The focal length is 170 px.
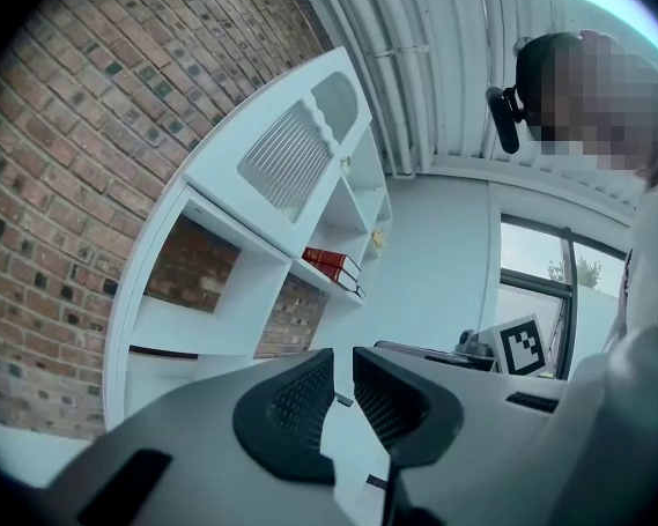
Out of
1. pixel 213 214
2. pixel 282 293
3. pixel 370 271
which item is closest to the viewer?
pixel 213 214

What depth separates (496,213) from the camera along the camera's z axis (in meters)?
1.09

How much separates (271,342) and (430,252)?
4.091ft

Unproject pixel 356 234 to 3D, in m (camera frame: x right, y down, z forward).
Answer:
(0.136, -0.144, 0.851)

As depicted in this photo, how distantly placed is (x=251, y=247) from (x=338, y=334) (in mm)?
777

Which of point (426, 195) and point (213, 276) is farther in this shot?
point (426, 195)

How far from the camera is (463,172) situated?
50.90 inches

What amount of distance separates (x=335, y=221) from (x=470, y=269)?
40.55 inches

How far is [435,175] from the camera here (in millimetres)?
1495

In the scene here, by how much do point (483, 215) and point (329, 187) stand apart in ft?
4.80

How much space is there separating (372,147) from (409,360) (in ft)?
2.84

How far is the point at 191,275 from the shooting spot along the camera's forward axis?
48.2 cm

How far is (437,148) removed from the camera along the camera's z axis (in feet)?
4.55

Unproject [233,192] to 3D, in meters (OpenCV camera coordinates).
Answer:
(-0.161, -0.118, 0.264)

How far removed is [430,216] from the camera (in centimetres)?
134.4

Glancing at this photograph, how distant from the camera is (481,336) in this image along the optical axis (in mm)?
167

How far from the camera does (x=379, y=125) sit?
1.12m

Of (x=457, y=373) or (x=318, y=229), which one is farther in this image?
(x=318, y=229)

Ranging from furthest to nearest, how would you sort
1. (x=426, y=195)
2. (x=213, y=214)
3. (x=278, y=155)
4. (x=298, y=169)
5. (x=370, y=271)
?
(x=426, y=195) → (x=370, y=271) → (x=298, y=169) → (x=278, y=155) → (x=213, y=214)

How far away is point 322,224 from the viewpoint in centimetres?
88.1

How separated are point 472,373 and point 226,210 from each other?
0.35 metres

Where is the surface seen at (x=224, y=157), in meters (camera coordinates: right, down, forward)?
(-0.168, -0.169, 0.236)

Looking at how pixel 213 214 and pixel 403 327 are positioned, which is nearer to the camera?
pixel 213 214
